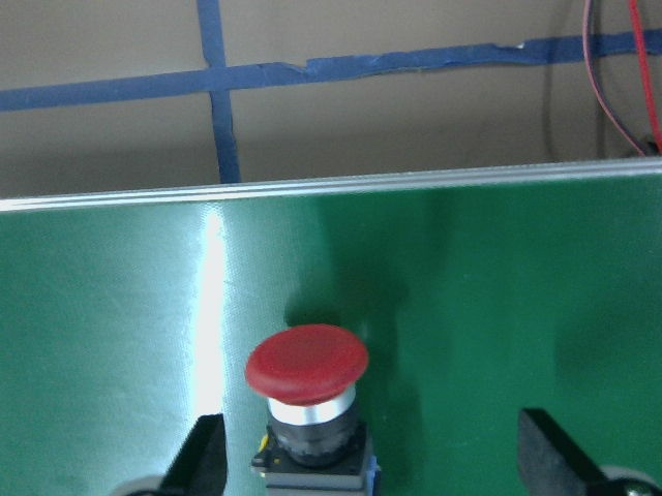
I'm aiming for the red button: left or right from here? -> Compared with the jaws, the red button is off to the left.
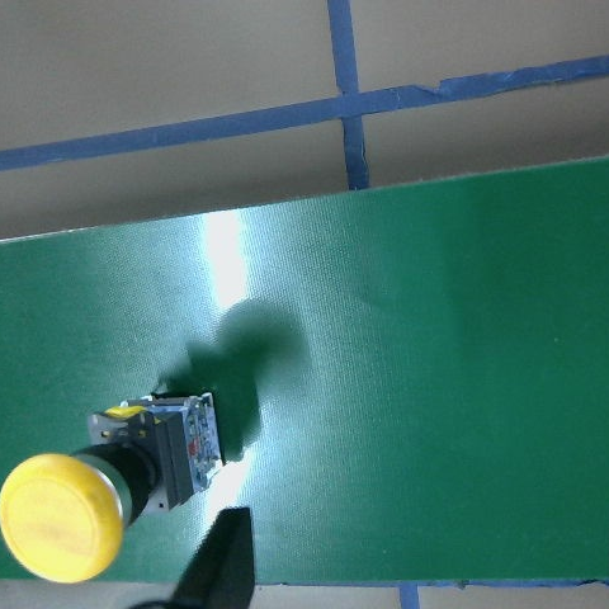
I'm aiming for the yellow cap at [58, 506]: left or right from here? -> Compared with the jaws, the yellow cap at [58, 506] is off to the left.
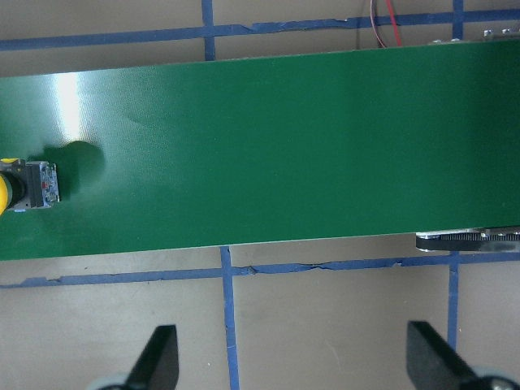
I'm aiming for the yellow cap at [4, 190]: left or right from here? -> Compared with the jaws, the yellow cap at [4, 190] is off to the left.
